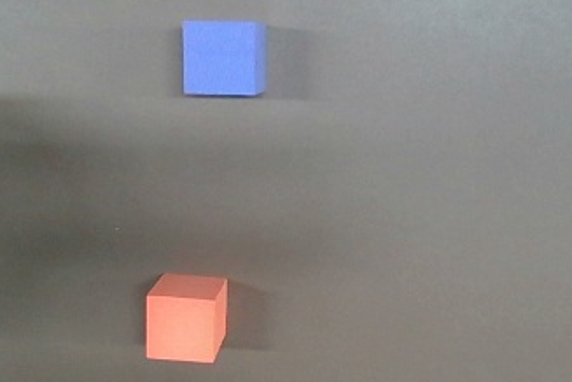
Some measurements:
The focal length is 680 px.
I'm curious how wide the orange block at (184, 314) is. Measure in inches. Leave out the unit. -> 2.7
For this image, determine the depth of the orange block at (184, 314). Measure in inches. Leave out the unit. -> 23.7
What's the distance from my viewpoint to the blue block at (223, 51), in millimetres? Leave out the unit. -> 555
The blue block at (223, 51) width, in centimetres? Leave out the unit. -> 6.6
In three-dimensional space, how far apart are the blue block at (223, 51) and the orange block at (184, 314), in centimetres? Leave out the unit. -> 23.4
